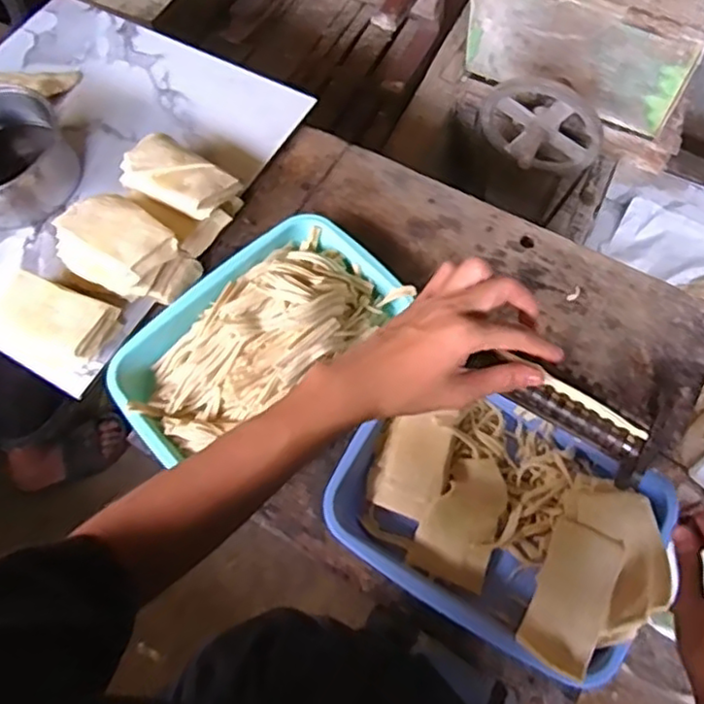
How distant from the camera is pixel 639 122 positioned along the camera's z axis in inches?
40.07

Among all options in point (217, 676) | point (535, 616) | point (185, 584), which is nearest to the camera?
point (217, 676)

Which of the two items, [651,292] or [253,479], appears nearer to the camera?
[253,479]

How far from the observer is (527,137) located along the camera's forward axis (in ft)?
3.377

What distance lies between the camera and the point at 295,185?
87.3 cm

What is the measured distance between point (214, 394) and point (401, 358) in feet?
1.144

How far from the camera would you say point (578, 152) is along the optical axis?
101.5 cm

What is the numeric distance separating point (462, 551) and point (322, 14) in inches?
51.13

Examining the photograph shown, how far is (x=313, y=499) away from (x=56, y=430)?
3.478 feet

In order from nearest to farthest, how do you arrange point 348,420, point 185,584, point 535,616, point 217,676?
point 348,420 < point 217,676 < point 535,616 < point 185,584

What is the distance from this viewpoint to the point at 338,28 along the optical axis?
148.2cm

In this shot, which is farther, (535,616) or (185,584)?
(185,584)

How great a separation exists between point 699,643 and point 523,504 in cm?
22.0

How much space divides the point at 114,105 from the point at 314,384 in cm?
68.4

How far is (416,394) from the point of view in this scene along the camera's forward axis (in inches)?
17.83

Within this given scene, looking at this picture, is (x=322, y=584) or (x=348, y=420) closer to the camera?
(x=348, y=420)

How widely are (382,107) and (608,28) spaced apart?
0.572 meters

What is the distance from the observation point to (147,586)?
46.9 centimetres

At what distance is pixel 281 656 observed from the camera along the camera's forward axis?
590mm

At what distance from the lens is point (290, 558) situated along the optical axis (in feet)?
4.968

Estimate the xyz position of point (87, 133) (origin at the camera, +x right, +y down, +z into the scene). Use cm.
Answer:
(-36.2, -30.7, 93.2)

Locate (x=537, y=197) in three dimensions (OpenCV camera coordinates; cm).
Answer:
(35.9, -29.8, 122.4)

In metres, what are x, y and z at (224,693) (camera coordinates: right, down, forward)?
(-0.092, 0.253, 0.544)
